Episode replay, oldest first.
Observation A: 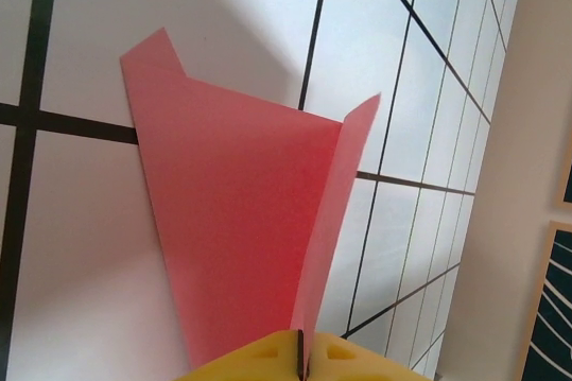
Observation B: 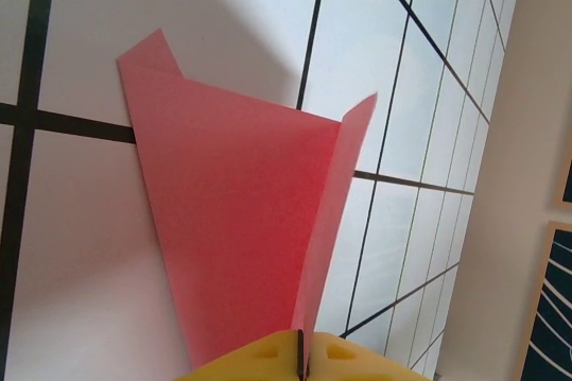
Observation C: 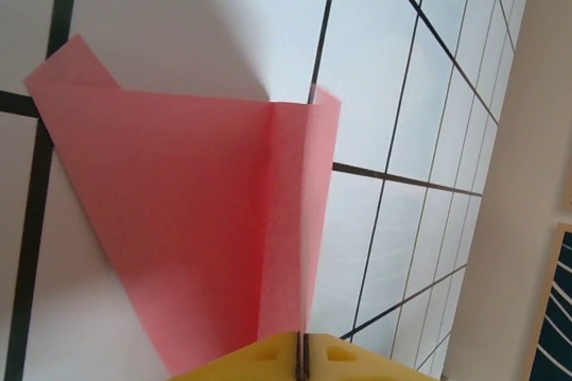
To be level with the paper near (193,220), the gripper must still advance 3.9 cm.
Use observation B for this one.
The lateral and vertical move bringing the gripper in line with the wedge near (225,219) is 2.3 cm to the left and 1.1 cm up.
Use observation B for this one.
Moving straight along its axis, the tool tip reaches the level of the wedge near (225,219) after 4.1 cm.
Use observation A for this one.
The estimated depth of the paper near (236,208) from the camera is 12.6 cm.
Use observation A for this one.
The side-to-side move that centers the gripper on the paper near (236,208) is 2.0 cm to the left.
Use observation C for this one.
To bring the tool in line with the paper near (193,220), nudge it left.
